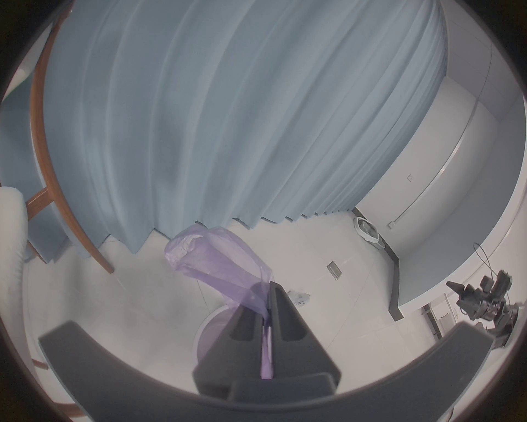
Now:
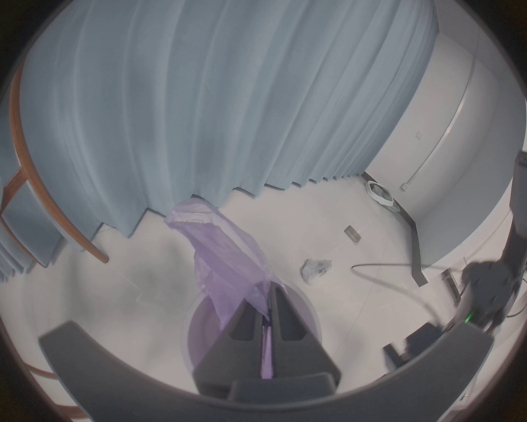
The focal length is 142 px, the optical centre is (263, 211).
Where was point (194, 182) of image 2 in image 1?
[199, 211]
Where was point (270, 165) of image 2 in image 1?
[267, 205]
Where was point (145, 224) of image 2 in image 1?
[150, 243]
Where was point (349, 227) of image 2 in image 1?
[332, 262]
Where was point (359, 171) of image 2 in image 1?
[350, 207]
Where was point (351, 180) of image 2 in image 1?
[341, 215]
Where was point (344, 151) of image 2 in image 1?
[336, 192]
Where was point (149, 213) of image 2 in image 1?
[155, 233]
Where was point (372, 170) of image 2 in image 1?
[362, 207]
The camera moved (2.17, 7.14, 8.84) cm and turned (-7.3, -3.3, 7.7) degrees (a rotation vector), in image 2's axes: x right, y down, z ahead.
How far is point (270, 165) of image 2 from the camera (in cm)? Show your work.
Match in image 1: (267, 205)
Lens distortion: small
Corrected for the turn = (267, 205) rotated by (7.3, 3.3, -7.7) degrees = (273, 186)
Parallax in y = 186 − 165 = 21 px
Pixels from centre = 186 − 211 = -25 px
Depth = (focal length × move down − pixels from centre × move ahead) / parallax = (142 × 7.14 − (-25) × 8.84) / 21 = (1013.88 − (-221)) / 21 = 1234.88 / 21 = 58.8 cm
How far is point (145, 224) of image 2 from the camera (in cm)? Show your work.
Match in image 1: (150, 243)
Lens distortion: too large to triangulate
Depth by eye ≈ 43.7 cm
